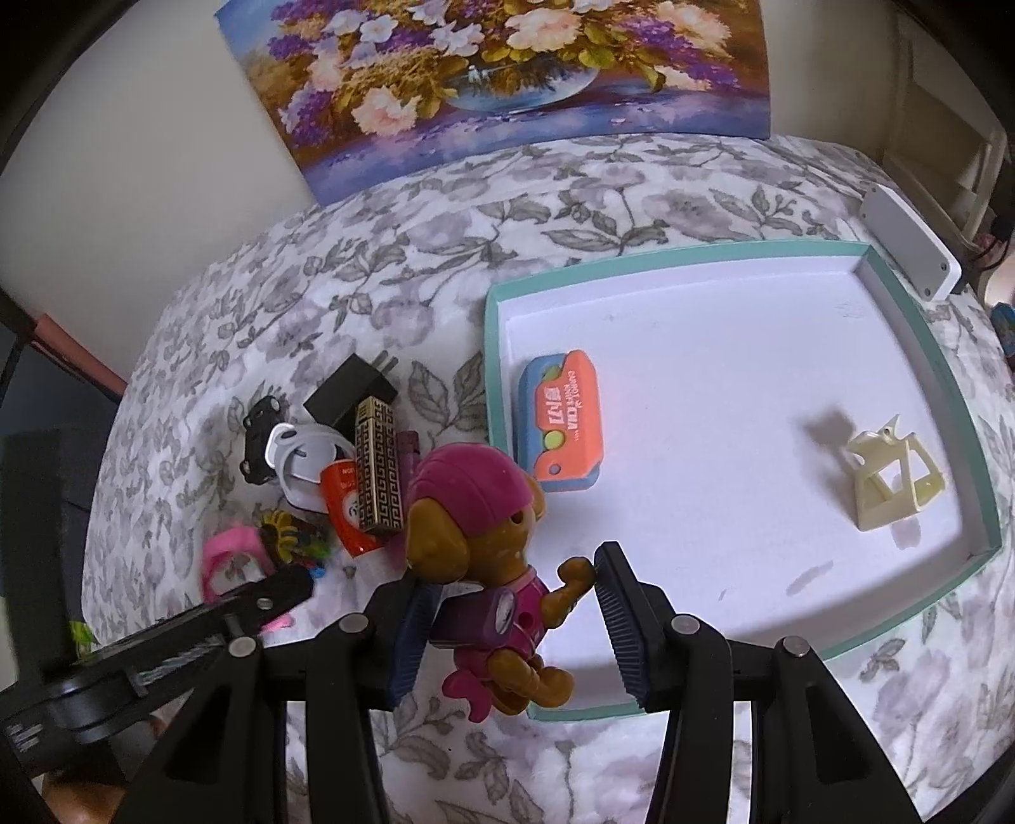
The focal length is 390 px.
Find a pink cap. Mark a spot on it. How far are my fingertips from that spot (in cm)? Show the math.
Where the fingertips would meet: pixel (517, 554), depth: about 12.9 cm
Pink cap: pixel (476, 506), depth: about 9.3 cm
Forward = object depth - fingertip depth = 9.3 - 12.9 = -3.6 cm
Right of the fingertips: about -1.0 cm
Down from the fingertips: about -2.2 cm
Straight-line distance = sqrt(forward^2 + right^2 + down^2) = sqrt((-3.6)^2 + (-1.0)^2 + (-2.2)^2) = 4.3 cm
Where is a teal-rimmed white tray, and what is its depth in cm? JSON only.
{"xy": [697, 266], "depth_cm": 20.6}
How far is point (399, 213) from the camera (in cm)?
34.4
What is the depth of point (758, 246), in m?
0.187
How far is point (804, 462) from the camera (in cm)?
16.1
